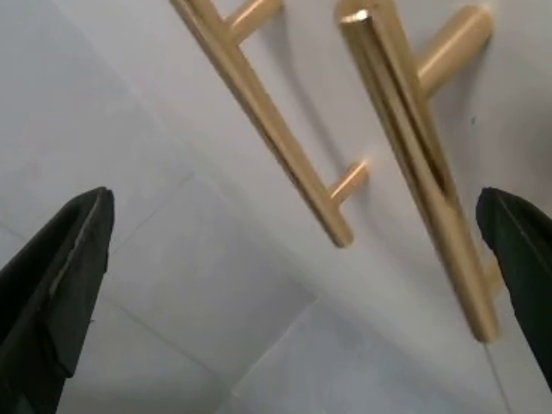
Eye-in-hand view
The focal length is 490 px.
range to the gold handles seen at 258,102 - 7 in
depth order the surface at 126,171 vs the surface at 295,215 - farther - The surface at 126,171
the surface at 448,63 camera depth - 5 in
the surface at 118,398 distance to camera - 29 in
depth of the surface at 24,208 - 22 in
